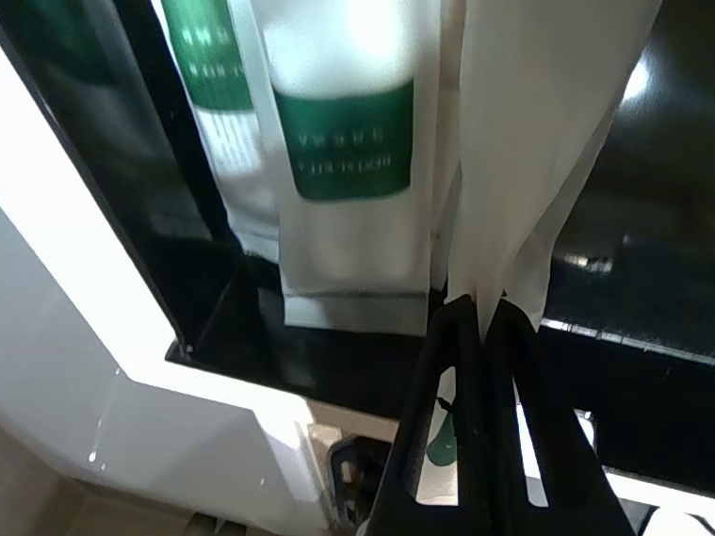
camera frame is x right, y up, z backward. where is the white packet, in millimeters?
-15, 50, -104
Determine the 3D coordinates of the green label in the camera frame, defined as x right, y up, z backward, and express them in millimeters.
-15, 41, -117
